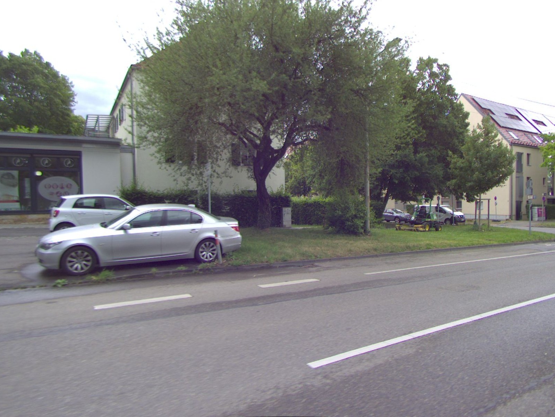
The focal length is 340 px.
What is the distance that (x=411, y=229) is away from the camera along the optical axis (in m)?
18.1

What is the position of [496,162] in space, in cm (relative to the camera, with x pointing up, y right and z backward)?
(262, 1289, -1972)

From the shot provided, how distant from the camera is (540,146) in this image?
37746mm

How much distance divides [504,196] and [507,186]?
121 centimetres

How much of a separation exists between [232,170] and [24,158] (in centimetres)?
1127

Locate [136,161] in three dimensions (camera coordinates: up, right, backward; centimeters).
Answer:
(243, -755, -1852)

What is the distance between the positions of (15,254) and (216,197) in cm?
1087

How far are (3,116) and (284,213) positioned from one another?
28852 mm

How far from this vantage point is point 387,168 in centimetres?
2450

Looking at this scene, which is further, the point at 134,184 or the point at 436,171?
the point at 436,171

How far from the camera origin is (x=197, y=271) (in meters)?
8.26

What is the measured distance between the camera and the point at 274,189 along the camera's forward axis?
75.0ft

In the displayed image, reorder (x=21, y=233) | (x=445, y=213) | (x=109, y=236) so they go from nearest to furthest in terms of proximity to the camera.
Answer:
(x=109, y=236) → (x=21, y=233) → (x=445, y=213)

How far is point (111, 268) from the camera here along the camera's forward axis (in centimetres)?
797

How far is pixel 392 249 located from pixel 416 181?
58.9 feet

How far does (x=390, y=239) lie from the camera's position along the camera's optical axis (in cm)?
1323

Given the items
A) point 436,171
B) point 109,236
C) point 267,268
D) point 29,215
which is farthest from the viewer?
point 436,171

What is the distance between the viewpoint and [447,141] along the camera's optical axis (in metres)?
24.9

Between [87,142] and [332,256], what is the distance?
14.0 m

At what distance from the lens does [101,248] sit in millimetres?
7835

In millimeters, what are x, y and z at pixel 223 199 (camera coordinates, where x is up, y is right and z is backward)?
(481, -3073, -19449)

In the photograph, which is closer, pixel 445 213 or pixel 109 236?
pixel 109 236

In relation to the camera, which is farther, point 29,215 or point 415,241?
point 29,215
